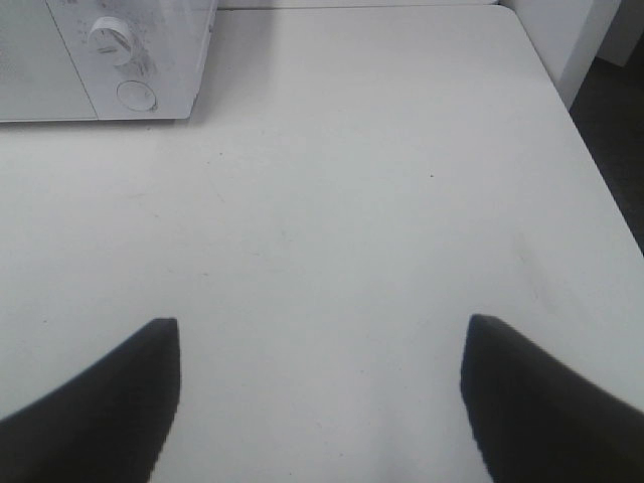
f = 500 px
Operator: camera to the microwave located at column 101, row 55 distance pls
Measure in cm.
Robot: roughly 43.6 cm
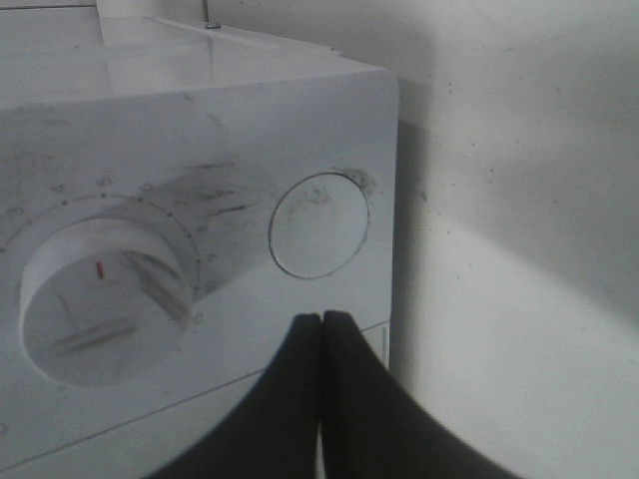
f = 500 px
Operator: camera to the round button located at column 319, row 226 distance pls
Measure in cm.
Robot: roughly 15.5 cm
